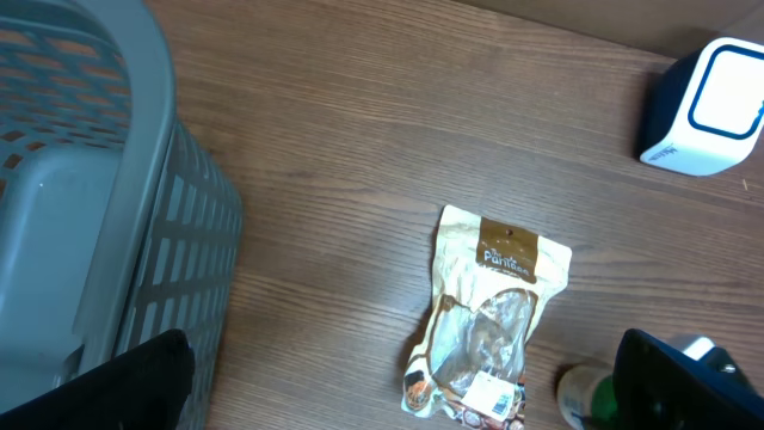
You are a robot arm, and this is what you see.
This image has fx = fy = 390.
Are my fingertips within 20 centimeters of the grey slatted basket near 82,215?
nope

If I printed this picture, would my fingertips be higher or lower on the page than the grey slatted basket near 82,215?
The fingertips are lower in the picture.

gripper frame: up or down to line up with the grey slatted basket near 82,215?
Shift down.

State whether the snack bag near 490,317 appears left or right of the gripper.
Right, that's it.

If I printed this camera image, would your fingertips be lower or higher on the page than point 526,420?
The fingertips are higher in the camera image.

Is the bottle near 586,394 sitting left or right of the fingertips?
Should be right.

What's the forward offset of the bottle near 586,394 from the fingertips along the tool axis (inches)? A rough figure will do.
That'd be 7 inches.

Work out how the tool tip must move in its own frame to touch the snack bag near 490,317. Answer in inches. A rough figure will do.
Move 4 inches to the right, 8 inches down and 10 inches forward.

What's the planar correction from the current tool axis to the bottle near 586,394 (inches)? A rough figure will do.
The in-plane displacement from the gripper axis to the bottle near 586,394 amounts to 8 inches to the right and 9 inches down.

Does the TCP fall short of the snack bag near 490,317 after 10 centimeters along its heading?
yep

